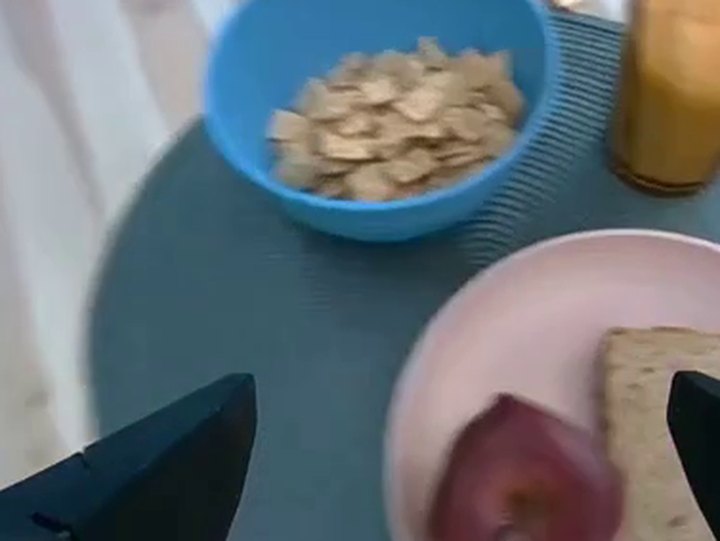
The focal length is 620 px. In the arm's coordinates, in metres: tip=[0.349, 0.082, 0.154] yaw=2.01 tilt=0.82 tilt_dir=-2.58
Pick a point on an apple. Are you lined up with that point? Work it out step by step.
Apple: pixel (526, 505)
Going straight down, the gripper lands at: (493, 485)
Offset right in the picture ≈ 0.010 m
Offset up in the picture ≈ -0.006 m
Picture right, in the arm's axes = (cos(yaw), sin(yaw)) = (cos(2.01), sin(2.01)) = (-0.425, 0.905)
Picture up, in the arm's axes = (-sin(yaw), cos(yaw)) = (-0.905, -0.425)
Move = offset right · picture right + offset up · picture up = 0.010 · (-0.425, 0.905) + (-0.006) · (-0.905, -0.425) = (0.001, 0.012) m
New position = tip + move = (0.349, 0.082) + (0.001, 0.012) = (0.350, 0.094) m
Length of the move = √(0.001² + 0.012²) = 0.012 m
Lined up (within 0.02 m)? 0.012 < 0.02, so yes
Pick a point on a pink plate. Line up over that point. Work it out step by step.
Pink plate: pixel (508, 341)
Going straight down, the gripper lands at: (493, 485)
Offset right in the picture ≈ 0.009 m
Offset up in the picture ≈ 0.072 m
Picture right, in the arm's axes = (cos(yaw), sin(yaw)) = (cos(2.01), sin(2.01)) = (-0.425, 0.905)
Picture up, in the arm's axes = (-sin(yaw), cos(yaw)) = (-0.905, -0.425)
Move = offset right · picture right + offset up · picture up = 0.009 · (-0.425, 0.905) + 0.072 · (-0.905, -0.425) = (-0.069, -0.022) m
New position = tip + move = (0.349, 0.082) + (-0.069, -0.022) = (0.280, 0.060) m
Length of the move = √((-0.069)² + (-0.022)²) = 0.072 m
Already lined up (within 0.02 m)? 0.072 ≥ 0.02, so no
